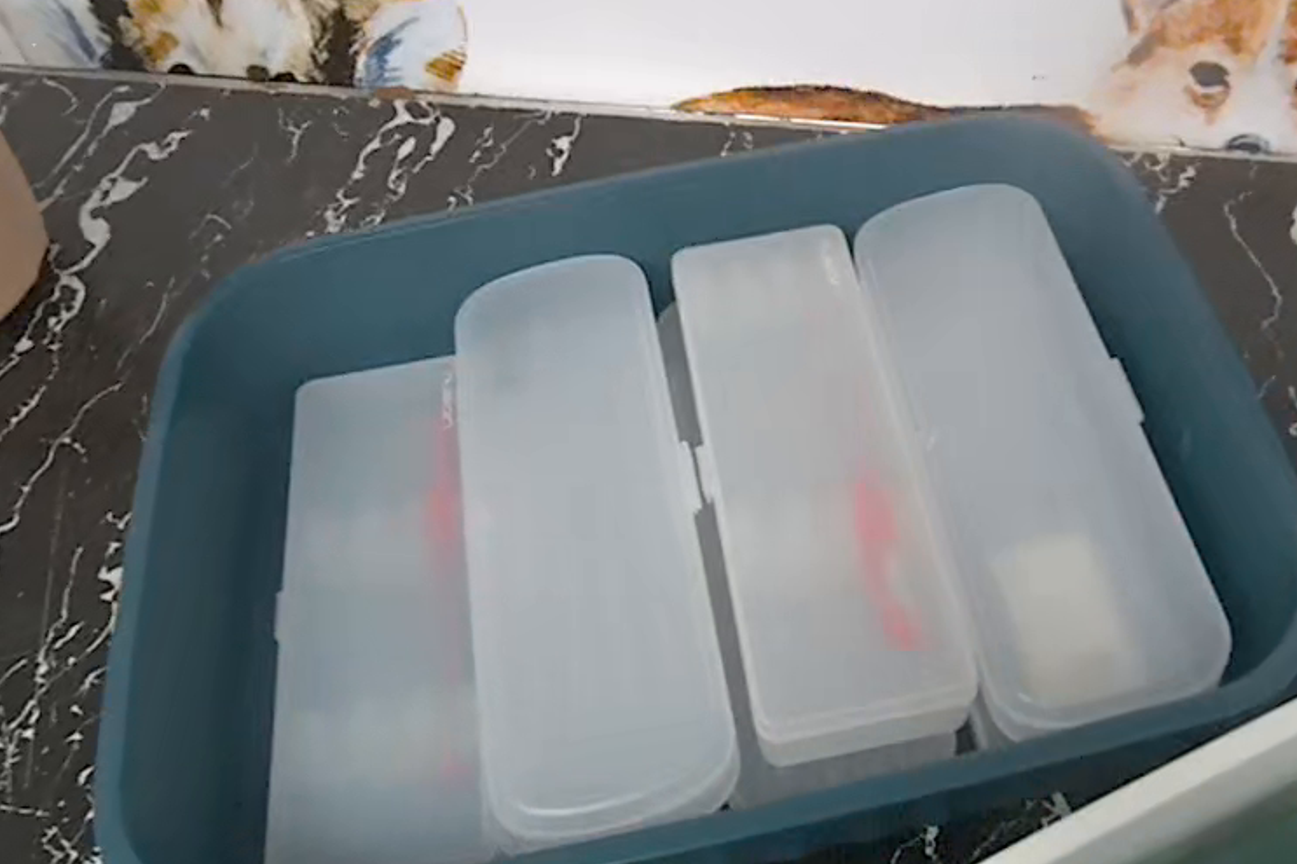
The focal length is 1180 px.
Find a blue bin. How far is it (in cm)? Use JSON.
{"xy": [348, 302], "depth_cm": 45.1}
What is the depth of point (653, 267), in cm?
45.6
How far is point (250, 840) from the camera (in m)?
0.353
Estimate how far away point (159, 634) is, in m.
0.353
